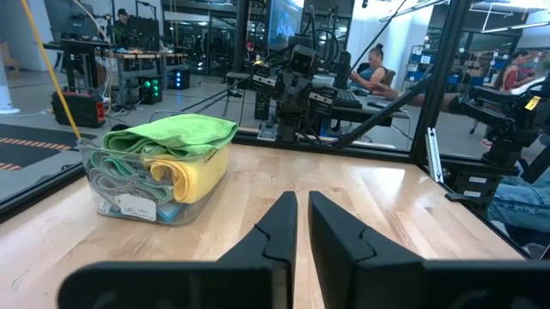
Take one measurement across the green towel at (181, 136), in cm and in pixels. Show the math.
True size ≈ 20.0 cm
Edges: (106, 136), (233, 136)
Apparent size = 233 − 106 = 127 px
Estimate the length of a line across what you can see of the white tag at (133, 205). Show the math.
True size ≈ 5.1 cm
Edges: (119, 202), (155, 211)
Apparent size = √((155 − 119)² + (211 − 202)²) = 37 px
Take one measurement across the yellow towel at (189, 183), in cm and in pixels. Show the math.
True size ≈ 6.1 cm
Edges: (186, 160), (192, 202)
Apparent size = √((192 − 186)² + (202 − 160)²) = 42 px
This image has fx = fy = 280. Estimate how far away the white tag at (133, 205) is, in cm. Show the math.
Depth = focal length × true size / apparent size = 280 × 5.1 / 37 = 38.6 cm
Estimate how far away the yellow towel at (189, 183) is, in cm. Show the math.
Depth = focal length × true size / apparent size = 280 × 6.1 / 42 = 40.7 cm
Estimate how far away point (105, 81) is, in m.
3.664
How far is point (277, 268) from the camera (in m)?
0.039
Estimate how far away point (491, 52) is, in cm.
379.1
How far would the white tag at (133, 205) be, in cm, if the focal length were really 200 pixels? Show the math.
Depth = focal length × true size / apparent size = 200 × 5.1 / 37 = 27.6 cm
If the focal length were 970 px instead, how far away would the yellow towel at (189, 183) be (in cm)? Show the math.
Depth = focal length × true size / apparent size = 970 × 6.1 / 42 = 140.9 cm
